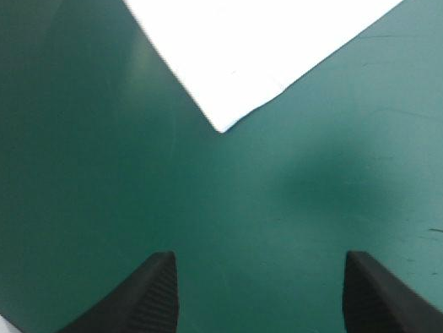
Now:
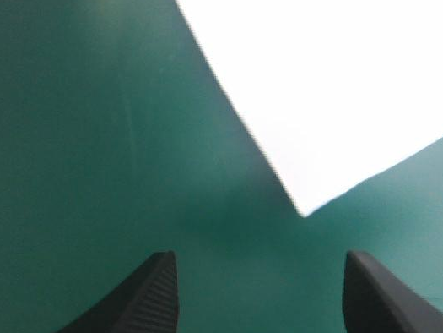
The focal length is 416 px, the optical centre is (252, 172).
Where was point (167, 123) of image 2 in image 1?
[140, 83]
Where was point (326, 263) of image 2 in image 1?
[249, 168]
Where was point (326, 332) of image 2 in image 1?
[255, 218]
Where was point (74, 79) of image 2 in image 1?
[81, 60]
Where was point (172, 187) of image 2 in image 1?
[147, 126]
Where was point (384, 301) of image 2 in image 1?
on the gripper
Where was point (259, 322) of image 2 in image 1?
[210, 215]
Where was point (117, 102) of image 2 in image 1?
[109, 72]
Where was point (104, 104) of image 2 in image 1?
[100, 74]
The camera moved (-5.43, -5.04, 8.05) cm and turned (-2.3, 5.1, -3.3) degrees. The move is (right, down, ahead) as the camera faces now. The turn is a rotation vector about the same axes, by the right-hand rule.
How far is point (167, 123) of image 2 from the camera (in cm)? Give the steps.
Match in image 1: (140, 83)
Lens distortion: small
With the camera's turn undone = (140, 83) rotated by (2.3, -5.1, 3.3) degrees = (104, 55)
Disparity in y = 55 - 123 = -68 px
Pixels from centre = 55 - 172 = -117 px
Depth = (focal length * move down - pixels from centre * move ahead) / disparity = (416 * (-5.04) - (-117) * 8.05) / (-68) = (-2096.64 - (-941.85)) / (-68) = -1154.79 / (-68) = 17.0 cm
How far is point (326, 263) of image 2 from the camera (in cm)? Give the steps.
Match in image 1: (249, 168)
Lens distortion: small
With the camera's turn undone = (249, 168) rotated by (2.3, -5.1, 3.3) degrees = (213, 150)
Disparity in x = 213 - 326 = -113 px
Pixels from centre = 213 - 252 = -39 px
Depth = (focal length * move right - pixels from centre * move ahead) / disparity = (416 * (-5.43) - (-39) * 8.05) / (-113) = (-2258.88 - (-313.95)) / (-113) = -1944.93 / (-113) = 17.2 cm
